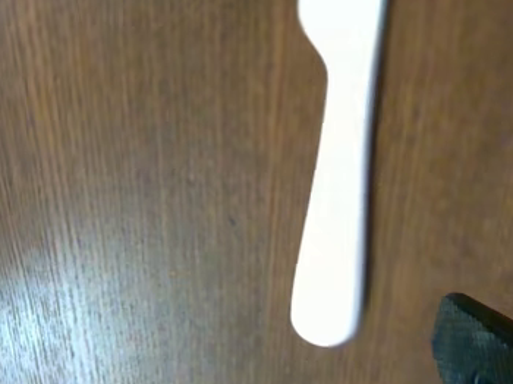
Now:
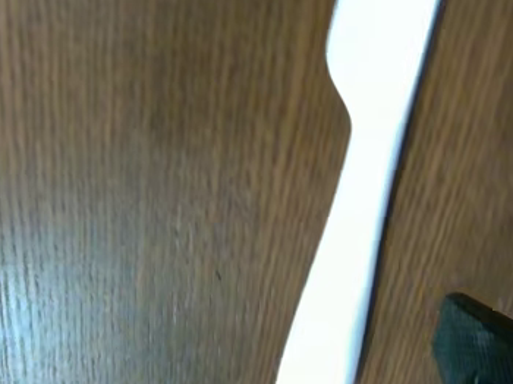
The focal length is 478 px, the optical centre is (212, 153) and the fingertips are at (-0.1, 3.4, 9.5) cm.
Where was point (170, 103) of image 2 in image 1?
[174, 69]
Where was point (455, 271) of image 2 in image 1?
[441, 198]
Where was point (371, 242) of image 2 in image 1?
[360, 173]
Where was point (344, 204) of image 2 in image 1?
[331, 141]
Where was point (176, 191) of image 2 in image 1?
[187, 144]
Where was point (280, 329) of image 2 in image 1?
[290, 263]
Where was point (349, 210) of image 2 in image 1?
[337, 146]
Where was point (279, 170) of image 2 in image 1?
[272, 119]
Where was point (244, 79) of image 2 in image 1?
[233, 42]
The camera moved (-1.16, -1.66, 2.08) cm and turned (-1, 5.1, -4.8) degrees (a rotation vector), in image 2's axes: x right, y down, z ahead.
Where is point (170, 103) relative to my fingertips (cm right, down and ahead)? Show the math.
Same point in image 1: (174, 69)
Lens distortion: small
With the camera's turn undone = (174, 69) rotated by (1, -5.1, 4.8) degrees = (138, 55)
Disparity in y = 55 - 103 = -48 px
Pixels from centre = 55 - 153 = -98 px
Depth = (focal length * move down - pixels from centre * move ahead) / disparity = (478 * (-1.66) - (-98) * 2.08) / (-48) = (-793.48 - (-203.84)) / (-48) = -589.64 / (-48) = 12.3 cm
Right of the camera = (x - centre x) * depth / focal length = (170 - 212) * 12.3 / 478 = -1.1 cm
Down from the camera = (y - centre y) * depth / focal length = (103 - 153) * 12.3 / 478 = -1.3 cm
From the fingertips = (right, down, depth) - fingertips = (-1.1, -1.3, 12.3) - (-0.1, 3.4, 9.5) = (-1.0, -4.7, 2.8) cm
Between the fingers? no
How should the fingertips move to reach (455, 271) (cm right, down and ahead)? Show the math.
Same point in image 1: (441, 198)
Lens distortion: small
With the camera's turn undone = (441, 198) rotated by (1, -5.1, 4.8) degrees = (386, 205)
Disparity in x = 386 - 455 = -69 px
Pixels from centre = 386 - 212 = 174 px
Depth = (focal length * move right - pixels from centre * move ahead) / disparity = (478 * (-1.16) - 174 * 2.08) / (-69) = (-554.48 - 361.92) / (-69) = -916.4 / (-69) = 13.3 cm
Right of the camera = (x - centre x) * depth / focal length = (455 - 212) * 13.3 / 478 = 6.8 cm
Down from the camera = (y - centre y) * depth / focal length = (271 - 153) * 13.3 / 478 = 3.3 cm
From the fingertips = (right, down, depth) - fingertips = (6.8, 3.3, 13.3) - (-0.1, 3.4, 9.5) = (6.9, -0.1, 3.8) cm
Between the fingers? no
